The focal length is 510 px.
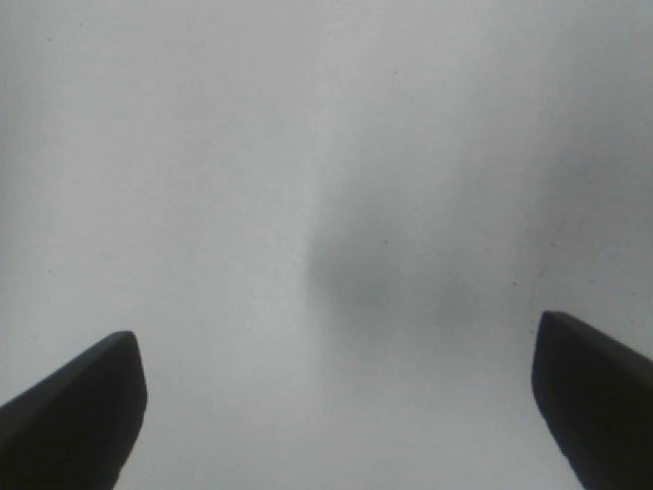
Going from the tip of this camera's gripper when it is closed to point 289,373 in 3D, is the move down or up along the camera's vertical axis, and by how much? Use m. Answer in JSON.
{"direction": "down", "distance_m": 0.028}

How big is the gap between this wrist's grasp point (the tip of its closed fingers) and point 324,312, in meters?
0.08

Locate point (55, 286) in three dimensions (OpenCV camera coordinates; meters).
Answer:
(-0.120, 0.026, 0.228)

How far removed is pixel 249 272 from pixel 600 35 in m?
0.16

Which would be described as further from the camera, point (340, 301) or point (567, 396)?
point (340, 301)

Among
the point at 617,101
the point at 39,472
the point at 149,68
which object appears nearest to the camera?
the point at 39,472

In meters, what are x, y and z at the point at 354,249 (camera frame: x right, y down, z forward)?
(0.011, 0.009, 0.200)

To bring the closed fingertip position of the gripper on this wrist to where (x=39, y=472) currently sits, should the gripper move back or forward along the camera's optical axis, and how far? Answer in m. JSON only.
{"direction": "back", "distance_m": 0.036}

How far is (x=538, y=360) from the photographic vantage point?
11.1 centimetres

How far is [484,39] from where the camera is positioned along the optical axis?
188mm

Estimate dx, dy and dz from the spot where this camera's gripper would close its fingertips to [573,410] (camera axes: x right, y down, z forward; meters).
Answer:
(0.047, 0.004, -0.022)

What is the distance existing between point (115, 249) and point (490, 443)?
0.17m

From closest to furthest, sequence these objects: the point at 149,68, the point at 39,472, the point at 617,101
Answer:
the point at 39,472, the point at 617,101, the point at 149,68

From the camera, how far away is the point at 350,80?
0.646 ft

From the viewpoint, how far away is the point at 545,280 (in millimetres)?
189

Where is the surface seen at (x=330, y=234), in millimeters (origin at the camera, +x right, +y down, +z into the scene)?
(1, 3, 201)

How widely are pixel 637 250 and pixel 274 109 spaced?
0.470 ft

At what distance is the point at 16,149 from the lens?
0.753 ft

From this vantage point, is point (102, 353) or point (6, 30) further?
point (6, 30)

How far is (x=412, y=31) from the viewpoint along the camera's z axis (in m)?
0.19

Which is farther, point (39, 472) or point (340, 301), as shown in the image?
point (340, 301)

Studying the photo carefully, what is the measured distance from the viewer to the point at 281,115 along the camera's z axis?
20.2cm

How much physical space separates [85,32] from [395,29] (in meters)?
0.13

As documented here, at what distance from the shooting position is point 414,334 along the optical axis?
7.79 inches

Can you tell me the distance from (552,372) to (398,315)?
0.312 ft

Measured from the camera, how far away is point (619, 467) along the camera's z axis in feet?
0.28
